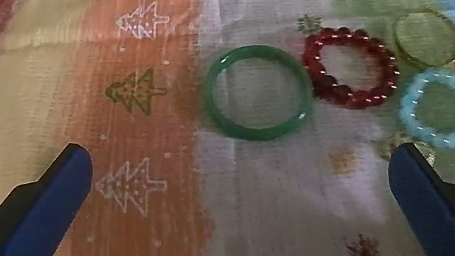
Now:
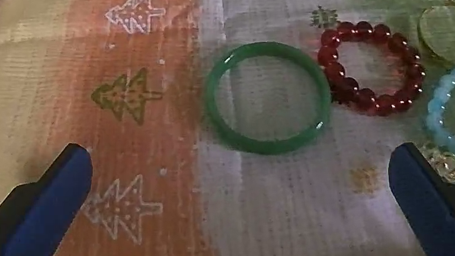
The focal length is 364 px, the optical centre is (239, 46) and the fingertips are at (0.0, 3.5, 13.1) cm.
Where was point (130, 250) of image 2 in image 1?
[137, 221]
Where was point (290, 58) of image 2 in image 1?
[278, 59]
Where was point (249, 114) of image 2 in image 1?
[242, 107]
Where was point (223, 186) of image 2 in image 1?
[218, 167]
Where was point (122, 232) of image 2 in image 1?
[131, 205]
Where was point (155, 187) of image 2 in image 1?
[160, 168]
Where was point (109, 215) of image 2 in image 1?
[120, 191]
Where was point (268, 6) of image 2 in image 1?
[260, 14]
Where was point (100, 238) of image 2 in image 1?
[112, 211]
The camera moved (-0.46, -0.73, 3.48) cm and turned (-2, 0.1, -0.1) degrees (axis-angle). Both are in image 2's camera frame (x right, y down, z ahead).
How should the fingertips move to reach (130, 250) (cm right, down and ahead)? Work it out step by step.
Match in image 1: (137, 221)
Lens distortion: too large to triangulate
Estimated depth ≈ 15.4 cm
Right of the camera ≈ -5.4 cm
Down from the camera ≈ 10.1 cm
From the fingertips = (right, down, depth) - fingertips = (-5.4, 10.1, 15.4) - (0.0, 3.5, 13.1) = (-5.4, 6.6, 2.3) cm
Would closing now pinch that exact spot? no
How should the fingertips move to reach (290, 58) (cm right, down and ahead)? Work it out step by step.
Match in image 1: (278, 59)
Lens distortion: small
Corrected for the turn = (278, 59) rotated by (2, -0.1, 0.1) degrees = (277, 46)
Disparity in x = 277 - 290 = -13 px
Pixels from centre = 277 - 239 = 38 px
Depth = (focal length × move right - pixels from centre × move ahead) / disparity = (364 × (-0.46) - 38 × 3.48) / (-13) = (-167.44 - 132.24) / (-13) = -299.68 / (-13) = 23.1 cm
Right of the camera = (x - centre x) × depth / focal length = (290 - 239) × 23.1 / 364 = 3.2 cm
Down from the camera = (y - centre y) × depth / focal length = (58 - 46) × 23.1 / 364 = 0.8 cm
From the fingertips = (right, down, depth) - fingertips = (3.2, 0.8, 23.1) - (0.0, 3.5, 13.1) = (3.2, -2.7, 10.0) cm
Would closing now pinch that exact spot? no
